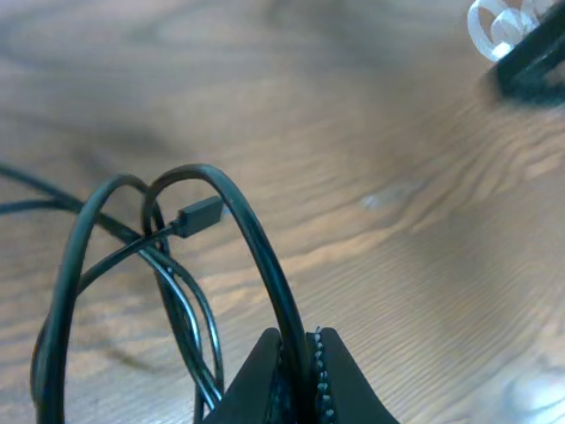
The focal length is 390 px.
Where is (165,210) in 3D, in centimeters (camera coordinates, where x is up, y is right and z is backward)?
(0.1, -8.9, -30.4)

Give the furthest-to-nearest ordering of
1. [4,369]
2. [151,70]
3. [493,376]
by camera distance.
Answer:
[493,376] → [151,70] → [4,369]

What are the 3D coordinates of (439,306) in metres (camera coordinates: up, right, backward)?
(-0.094, 0.158, -0.381)

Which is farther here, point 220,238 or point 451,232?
point 451,232

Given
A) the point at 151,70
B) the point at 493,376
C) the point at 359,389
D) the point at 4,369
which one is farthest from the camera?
the point at 493,376

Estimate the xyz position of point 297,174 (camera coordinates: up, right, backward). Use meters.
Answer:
(0.035, 0.014, -0.361)

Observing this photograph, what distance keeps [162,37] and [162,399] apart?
0.294m

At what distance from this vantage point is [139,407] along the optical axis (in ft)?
0.848

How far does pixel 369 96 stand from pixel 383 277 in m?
0.202

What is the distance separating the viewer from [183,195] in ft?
1.029

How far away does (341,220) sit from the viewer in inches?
14.37

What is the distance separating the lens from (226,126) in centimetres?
34.7

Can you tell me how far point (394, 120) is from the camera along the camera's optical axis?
434 millimetres

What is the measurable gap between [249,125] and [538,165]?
42.0cm

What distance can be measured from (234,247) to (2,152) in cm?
17.3

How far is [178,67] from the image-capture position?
0.346 metres

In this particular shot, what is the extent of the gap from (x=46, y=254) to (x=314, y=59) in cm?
30.9

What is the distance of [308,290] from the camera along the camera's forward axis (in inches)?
13.03

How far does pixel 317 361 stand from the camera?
3.15 inches

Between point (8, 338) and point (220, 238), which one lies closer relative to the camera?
point (8, 338)

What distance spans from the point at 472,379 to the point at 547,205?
0.911ft

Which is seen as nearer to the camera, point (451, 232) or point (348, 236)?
point (348, 236)

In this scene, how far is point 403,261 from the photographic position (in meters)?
0.380
